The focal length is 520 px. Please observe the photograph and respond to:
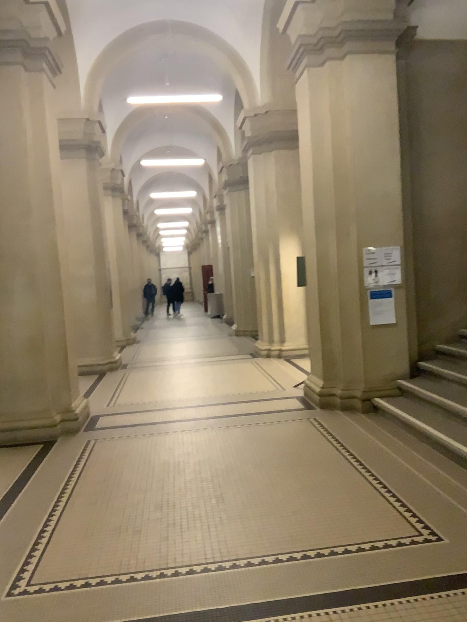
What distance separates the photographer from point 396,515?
3301 millimetres

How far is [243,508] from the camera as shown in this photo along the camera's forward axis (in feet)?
11.6

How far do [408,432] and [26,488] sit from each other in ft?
10.9

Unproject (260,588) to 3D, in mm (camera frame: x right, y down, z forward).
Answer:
(141, 1437, 2629)

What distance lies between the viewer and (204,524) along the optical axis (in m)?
3.32

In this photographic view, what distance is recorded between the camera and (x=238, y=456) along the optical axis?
4555 millimetres

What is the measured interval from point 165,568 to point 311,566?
0.79 metres

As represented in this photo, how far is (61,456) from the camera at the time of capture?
478cm

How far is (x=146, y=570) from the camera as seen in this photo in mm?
2836

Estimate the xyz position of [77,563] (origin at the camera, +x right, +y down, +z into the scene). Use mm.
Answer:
(-879, 1477, 2955)

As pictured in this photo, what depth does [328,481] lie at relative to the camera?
12.8 feet

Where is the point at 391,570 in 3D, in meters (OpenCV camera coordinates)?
(0.83, 1.39, 2.70)

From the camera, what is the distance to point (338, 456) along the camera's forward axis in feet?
14.4

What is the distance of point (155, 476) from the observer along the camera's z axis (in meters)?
4.21
